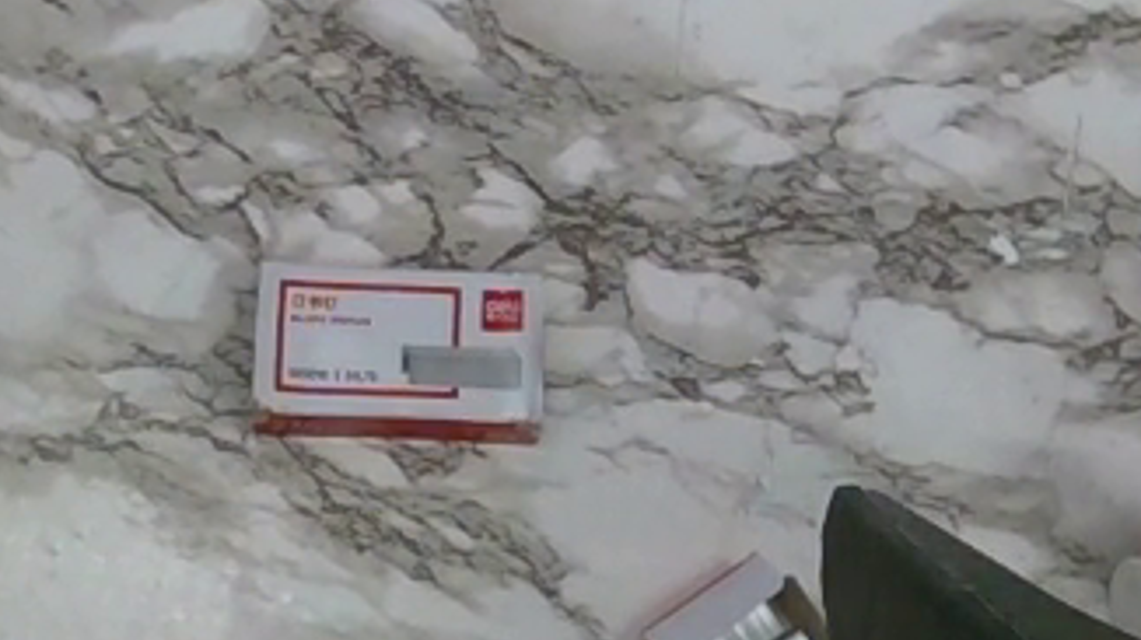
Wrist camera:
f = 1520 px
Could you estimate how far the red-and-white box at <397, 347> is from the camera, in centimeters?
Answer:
In camera coordinates, the red-and-white box at <397, 347> has a depth of 35.5 centimeters.
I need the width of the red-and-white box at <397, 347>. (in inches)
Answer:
The red-and-white box at <397, 347> is approximately 1.5 inches in width.
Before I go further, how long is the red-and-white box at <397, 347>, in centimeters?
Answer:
A ruler laid along the red-and-white box at <397, 347> would read about 6.6 centimeters.
